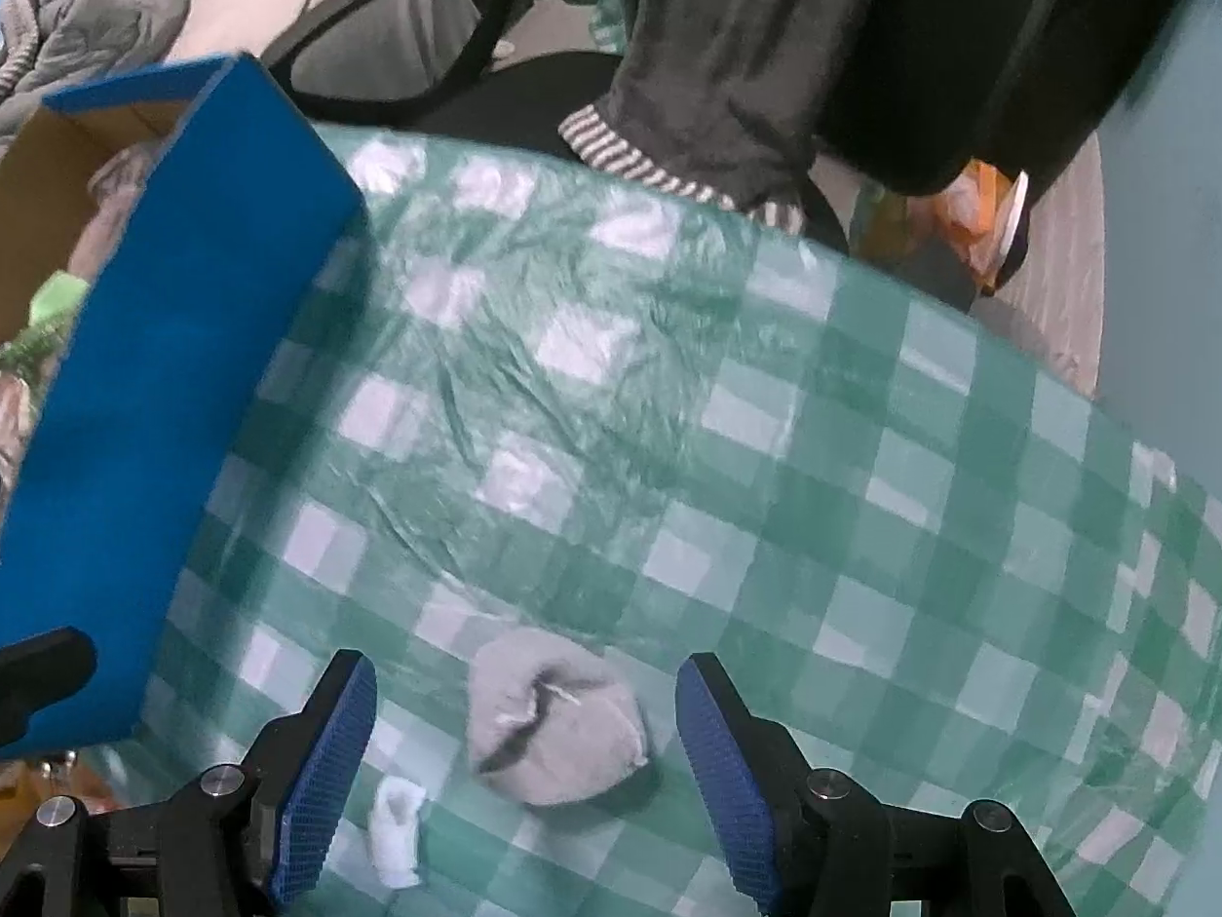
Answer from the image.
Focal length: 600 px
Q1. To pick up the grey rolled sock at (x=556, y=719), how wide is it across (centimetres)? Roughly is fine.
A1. 5

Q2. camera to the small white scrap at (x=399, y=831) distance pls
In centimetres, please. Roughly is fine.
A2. 21

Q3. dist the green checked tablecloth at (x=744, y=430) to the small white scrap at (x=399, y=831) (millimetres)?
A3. 204

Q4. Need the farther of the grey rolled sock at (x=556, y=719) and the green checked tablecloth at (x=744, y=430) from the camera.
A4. green checked tablecloth

